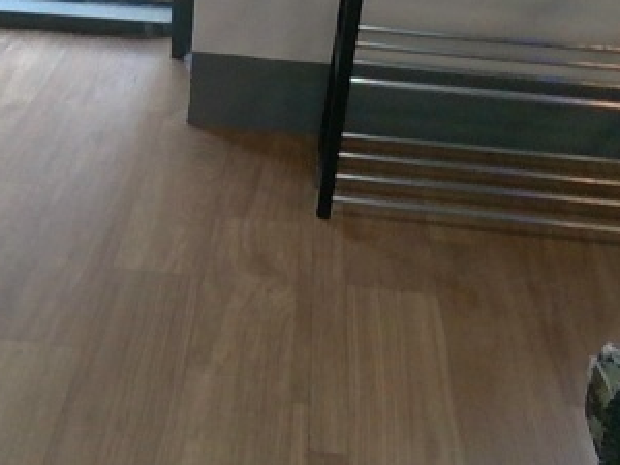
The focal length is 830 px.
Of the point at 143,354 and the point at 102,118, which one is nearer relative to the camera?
the point at 143,354

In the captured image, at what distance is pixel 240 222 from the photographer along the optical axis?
1031 mm

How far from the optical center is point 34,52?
56.13 inches

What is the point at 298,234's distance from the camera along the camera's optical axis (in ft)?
3.352

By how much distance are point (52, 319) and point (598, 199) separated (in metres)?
0.737

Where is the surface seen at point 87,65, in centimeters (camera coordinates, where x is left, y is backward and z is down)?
(38.8, -139.9, -29.4)

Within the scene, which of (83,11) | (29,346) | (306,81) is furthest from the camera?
(83,11)

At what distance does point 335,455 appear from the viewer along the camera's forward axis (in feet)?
2.471

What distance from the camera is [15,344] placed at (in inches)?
31.82

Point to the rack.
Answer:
(565,63)

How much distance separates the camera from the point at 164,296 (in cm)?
89.6

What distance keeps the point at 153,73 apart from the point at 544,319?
30.38 inches

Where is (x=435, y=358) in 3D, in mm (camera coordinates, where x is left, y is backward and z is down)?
(-122, -869, 126)

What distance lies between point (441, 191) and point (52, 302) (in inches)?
21.49

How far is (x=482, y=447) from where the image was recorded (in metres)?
0.784

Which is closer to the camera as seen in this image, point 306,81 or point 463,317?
point 463,317

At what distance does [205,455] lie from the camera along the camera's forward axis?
2.406 ft
